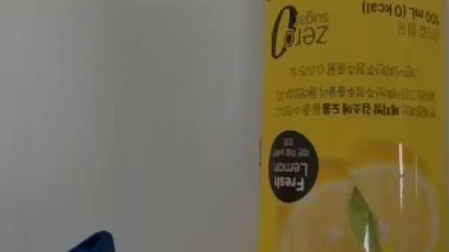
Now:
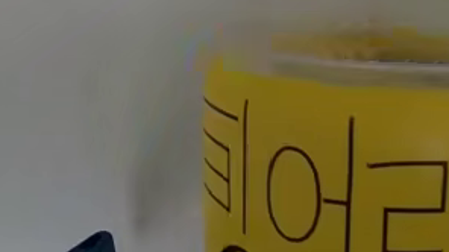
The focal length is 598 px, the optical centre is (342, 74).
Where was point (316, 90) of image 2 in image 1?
out of view
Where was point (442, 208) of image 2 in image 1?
out of view
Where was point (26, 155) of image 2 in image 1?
[148, 58]
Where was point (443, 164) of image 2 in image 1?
out of view
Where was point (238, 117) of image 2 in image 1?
out of view
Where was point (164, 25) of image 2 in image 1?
out of view
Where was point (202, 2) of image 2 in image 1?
out of view
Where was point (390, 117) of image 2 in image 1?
out of view
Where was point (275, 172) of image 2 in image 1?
out of view
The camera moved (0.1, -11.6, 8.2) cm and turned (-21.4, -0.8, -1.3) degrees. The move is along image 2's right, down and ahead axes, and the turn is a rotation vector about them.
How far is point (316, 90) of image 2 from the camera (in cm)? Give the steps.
Match in image 1: out of view, so can't triangulate
Estimated depth ≈ 7.7 cm
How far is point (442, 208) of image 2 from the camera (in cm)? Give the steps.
Match in image 1: out of view, so can't triangulate
Estimated depth ≈ 7.7 cm
